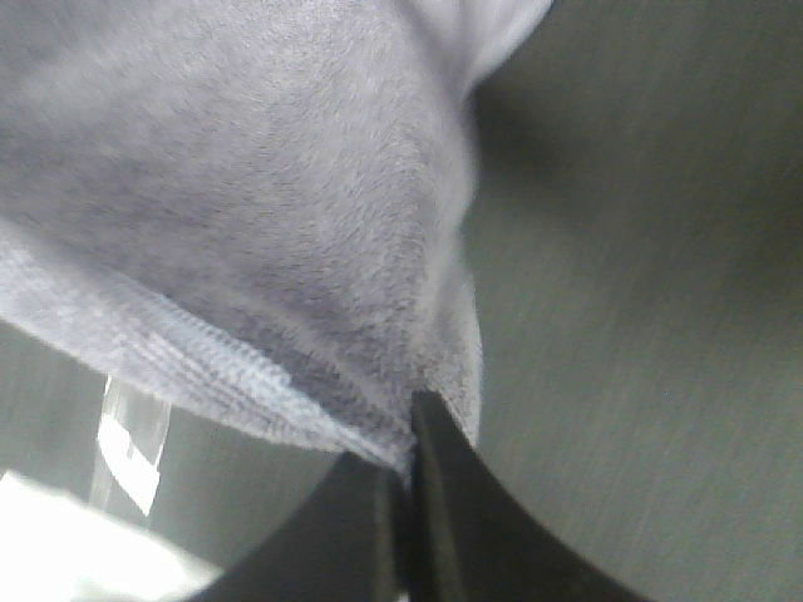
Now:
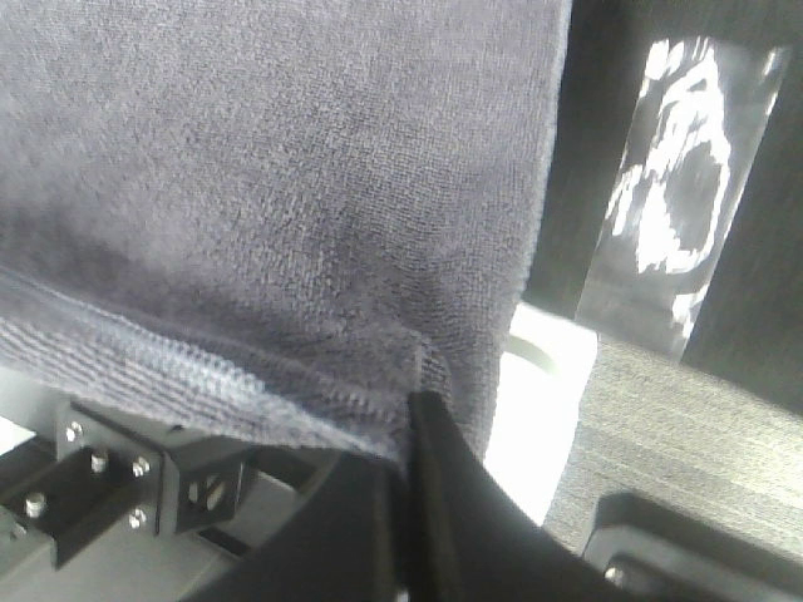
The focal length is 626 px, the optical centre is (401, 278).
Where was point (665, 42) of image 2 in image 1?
hidden
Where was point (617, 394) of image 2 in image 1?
hidden
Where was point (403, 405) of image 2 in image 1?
on the gripper
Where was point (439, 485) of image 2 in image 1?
on the gripper
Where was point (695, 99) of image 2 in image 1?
hidden
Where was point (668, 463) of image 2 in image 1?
out of view
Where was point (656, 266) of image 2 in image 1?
out of view
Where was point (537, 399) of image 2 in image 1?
out of view
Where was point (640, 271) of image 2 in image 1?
out of view
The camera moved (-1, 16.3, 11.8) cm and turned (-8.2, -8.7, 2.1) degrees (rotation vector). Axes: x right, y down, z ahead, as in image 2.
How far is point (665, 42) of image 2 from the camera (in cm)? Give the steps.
In image 1: hidden, so can't triangulate
Depth by eye ≈ 22.9 cm
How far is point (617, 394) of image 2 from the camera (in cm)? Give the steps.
In image 1: hidden, so can't triangulate
Depth by eye ≈ 125.6 cm
